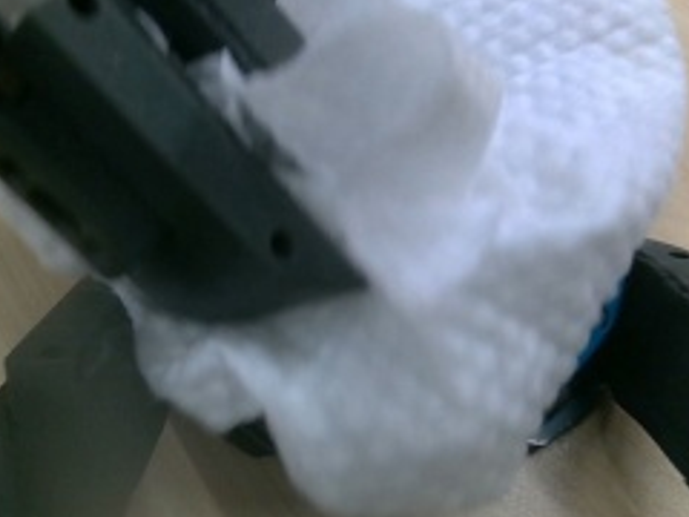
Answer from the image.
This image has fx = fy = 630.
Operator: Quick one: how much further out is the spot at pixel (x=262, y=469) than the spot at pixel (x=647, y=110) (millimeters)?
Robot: The depth offset of the spot at pixel (x=262, y=469) relative to the spot at pixel (x=647, y=110) is 25 mm.
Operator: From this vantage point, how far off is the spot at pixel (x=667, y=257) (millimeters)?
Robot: The spot at pixel (x=667, y=257) sits 82 mm from the camera.
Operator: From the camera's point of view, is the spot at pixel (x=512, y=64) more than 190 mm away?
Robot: No.
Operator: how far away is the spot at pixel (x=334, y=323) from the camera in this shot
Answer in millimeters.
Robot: Relative to the camera, the spot at pixel (x=334, y=323) sits at a depth of 63 mm.
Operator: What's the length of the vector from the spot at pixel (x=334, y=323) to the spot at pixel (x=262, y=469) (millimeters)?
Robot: The direct distance between the spot at pixel (x=334, y=323) and the spot at pixel (x=262, y=469) works out to 44 mm.
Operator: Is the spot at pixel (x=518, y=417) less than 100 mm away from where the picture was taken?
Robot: Yes.
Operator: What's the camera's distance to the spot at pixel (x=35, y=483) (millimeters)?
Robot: In this image, the depth of the spot at pixel (x=35, y=483) is roughly 61 mm.
